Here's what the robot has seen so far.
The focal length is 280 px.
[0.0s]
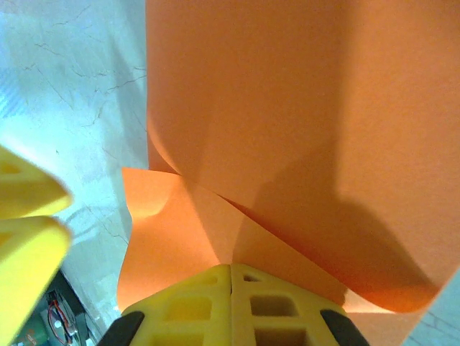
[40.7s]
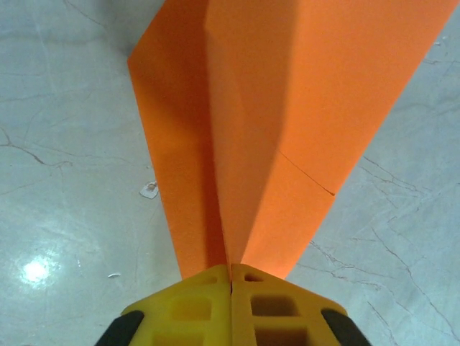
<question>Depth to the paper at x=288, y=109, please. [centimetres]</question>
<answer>11.1</answer>
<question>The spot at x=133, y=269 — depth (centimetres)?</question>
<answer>10.5</answer>
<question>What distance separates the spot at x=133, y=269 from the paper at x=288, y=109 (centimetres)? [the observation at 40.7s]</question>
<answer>8.5</answer>
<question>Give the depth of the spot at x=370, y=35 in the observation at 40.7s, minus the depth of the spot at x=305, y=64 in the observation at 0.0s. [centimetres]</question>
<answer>5.7</answer>
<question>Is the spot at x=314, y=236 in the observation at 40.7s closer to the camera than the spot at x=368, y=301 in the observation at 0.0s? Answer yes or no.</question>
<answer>No</answer>
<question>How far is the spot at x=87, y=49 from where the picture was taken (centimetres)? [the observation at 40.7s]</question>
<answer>9.4</answer>
